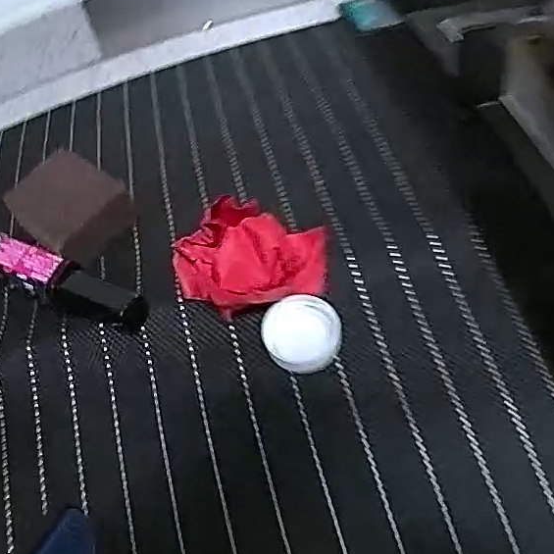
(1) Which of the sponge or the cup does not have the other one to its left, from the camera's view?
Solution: the sponge
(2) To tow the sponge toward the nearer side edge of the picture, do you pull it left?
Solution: yes
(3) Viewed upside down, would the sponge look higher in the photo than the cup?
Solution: no
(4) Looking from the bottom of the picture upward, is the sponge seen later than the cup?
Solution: yes
